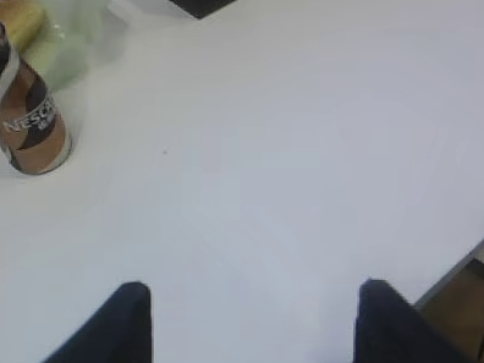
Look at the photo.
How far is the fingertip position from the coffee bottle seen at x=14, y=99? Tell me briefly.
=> 41.8 cm in a straight line.
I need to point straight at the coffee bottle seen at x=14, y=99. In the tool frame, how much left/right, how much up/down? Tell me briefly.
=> The gripper should go 18.8 cm left and 5.2 cm down.
